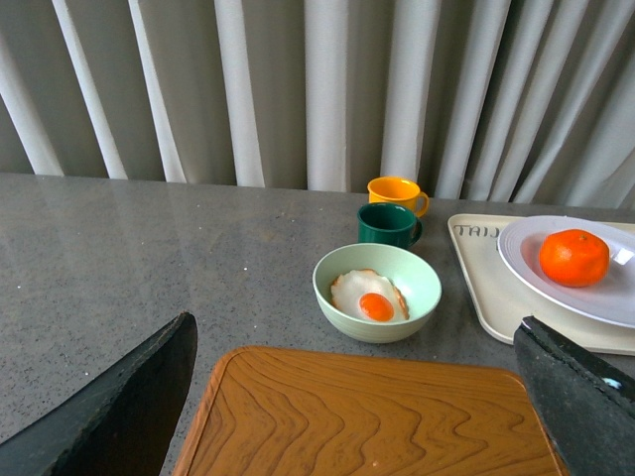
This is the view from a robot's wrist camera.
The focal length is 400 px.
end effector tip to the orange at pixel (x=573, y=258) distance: 44.9 cm
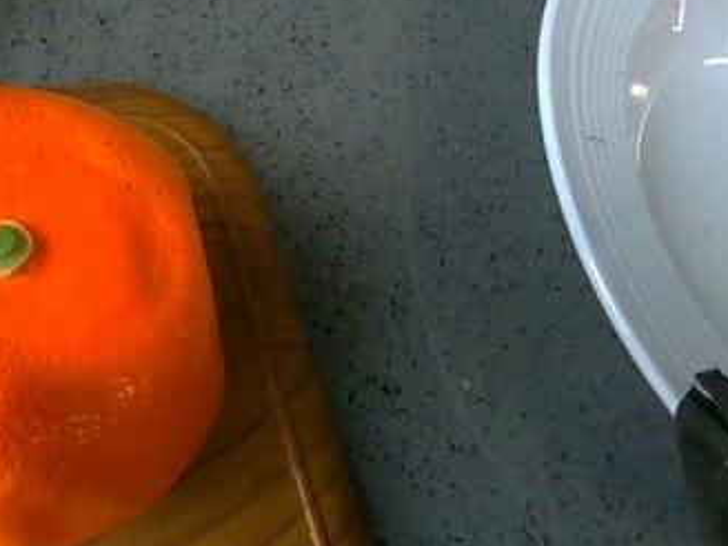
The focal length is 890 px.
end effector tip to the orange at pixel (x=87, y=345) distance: 3.8 cm
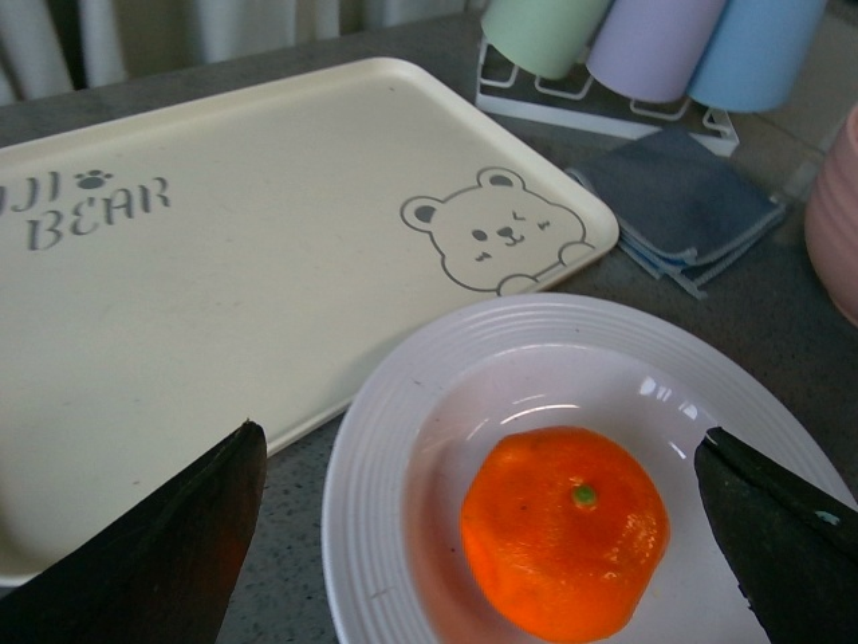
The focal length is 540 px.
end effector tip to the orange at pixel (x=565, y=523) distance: 9.1 cm
